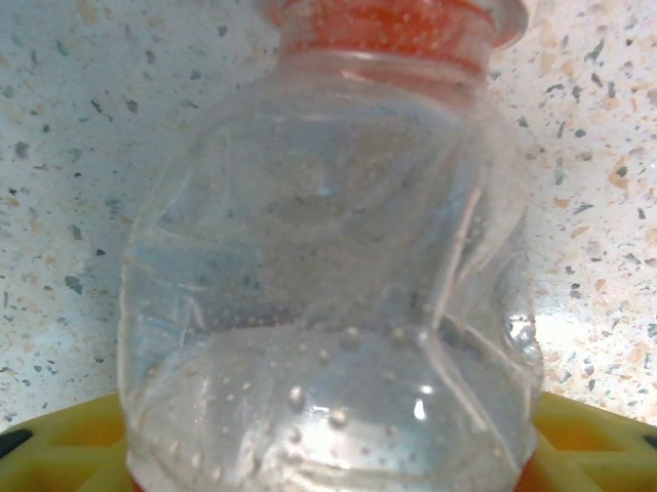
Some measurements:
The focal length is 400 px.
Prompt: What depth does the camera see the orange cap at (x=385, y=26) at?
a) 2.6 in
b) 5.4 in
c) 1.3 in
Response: a

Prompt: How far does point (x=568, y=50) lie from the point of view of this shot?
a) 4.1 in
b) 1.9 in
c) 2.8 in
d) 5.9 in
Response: c

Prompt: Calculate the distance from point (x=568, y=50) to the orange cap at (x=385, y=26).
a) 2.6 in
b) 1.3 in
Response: b

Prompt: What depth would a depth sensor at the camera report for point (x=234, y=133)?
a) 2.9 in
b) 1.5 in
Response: a

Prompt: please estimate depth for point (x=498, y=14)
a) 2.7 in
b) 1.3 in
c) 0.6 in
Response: a

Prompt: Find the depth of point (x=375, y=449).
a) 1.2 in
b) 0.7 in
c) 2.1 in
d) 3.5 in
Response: c

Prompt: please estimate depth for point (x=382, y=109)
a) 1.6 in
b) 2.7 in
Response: b

